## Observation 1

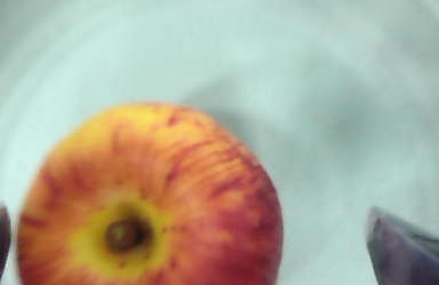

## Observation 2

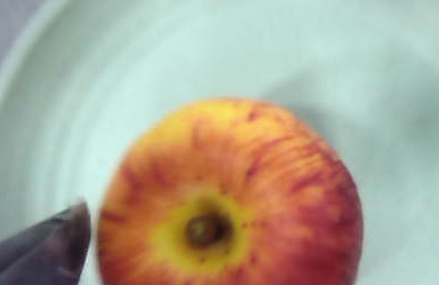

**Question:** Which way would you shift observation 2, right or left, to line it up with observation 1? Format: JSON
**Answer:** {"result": "left"}

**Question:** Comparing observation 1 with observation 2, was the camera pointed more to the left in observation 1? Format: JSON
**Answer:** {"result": "no"}

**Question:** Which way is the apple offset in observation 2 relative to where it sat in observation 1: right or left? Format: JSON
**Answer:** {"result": "right"}

